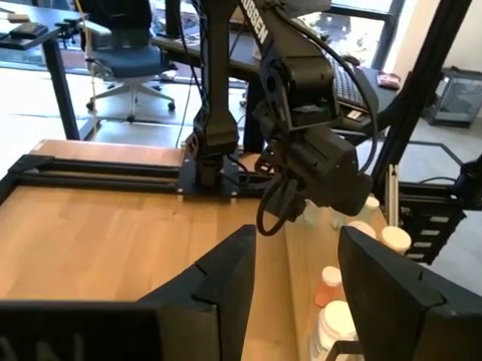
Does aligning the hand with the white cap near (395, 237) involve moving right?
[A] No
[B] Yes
[B] Yes
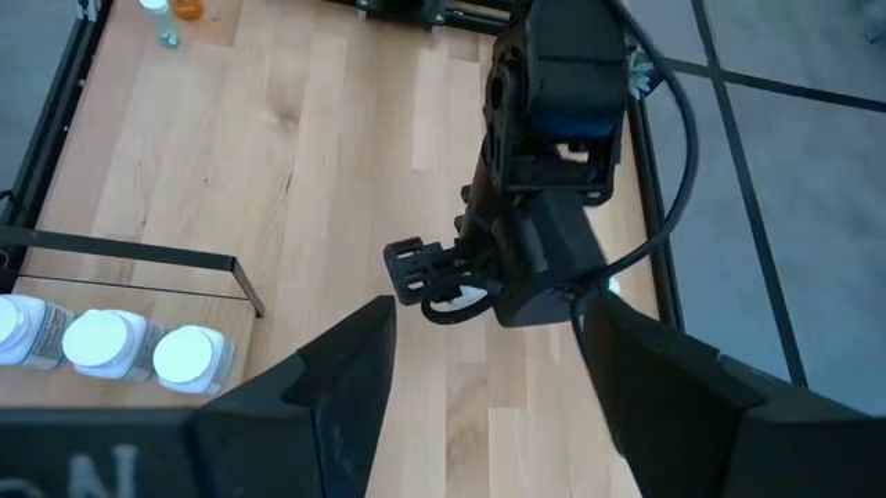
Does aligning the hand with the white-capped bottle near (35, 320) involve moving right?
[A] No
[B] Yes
[A] No
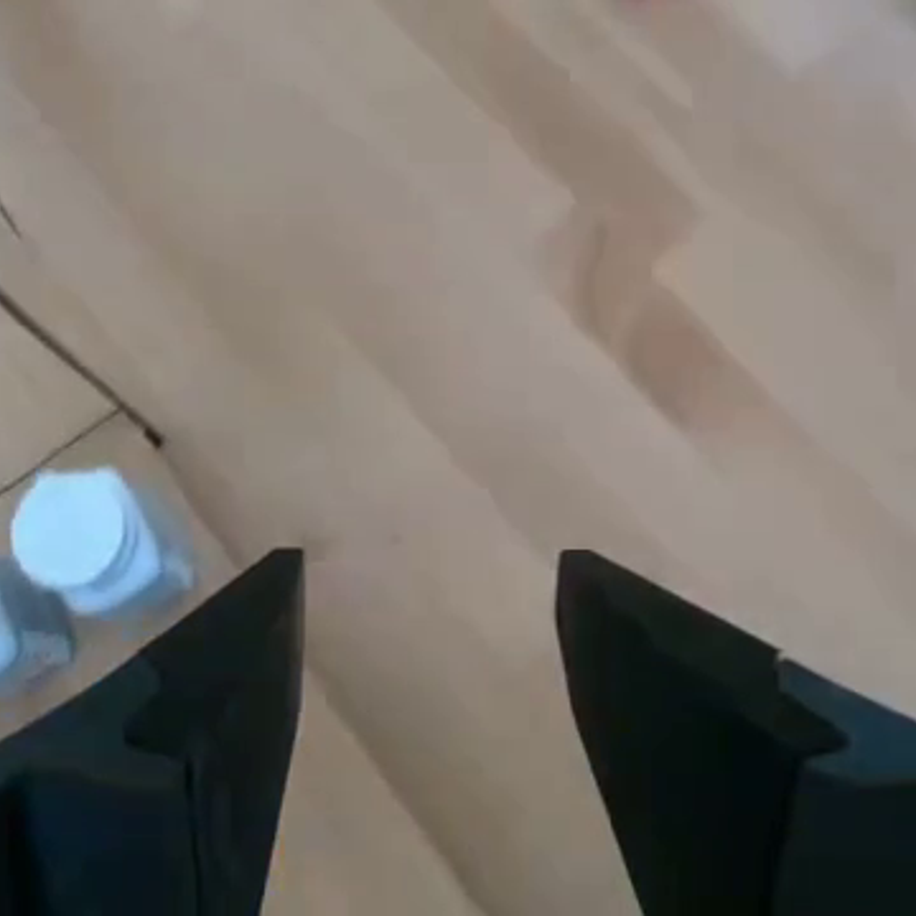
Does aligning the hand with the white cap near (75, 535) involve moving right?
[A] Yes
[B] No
[B] No
